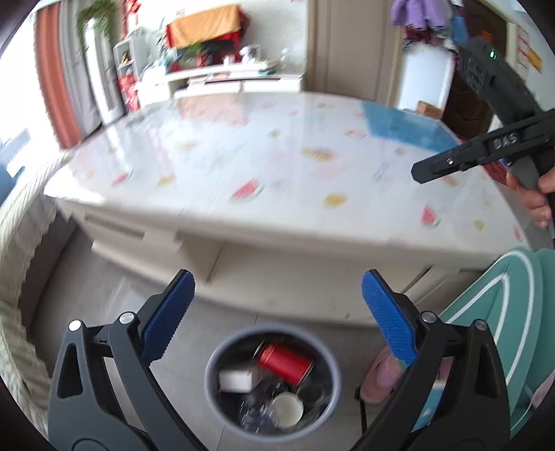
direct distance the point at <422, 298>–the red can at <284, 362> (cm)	32
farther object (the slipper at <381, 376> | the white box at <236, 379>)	slipper
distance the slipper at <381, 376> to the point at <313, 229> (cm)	43
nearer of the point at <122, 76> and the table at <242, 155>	table at <242, 155>
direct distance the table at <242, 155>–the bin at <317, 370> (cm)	43
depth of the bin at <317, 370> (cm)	33
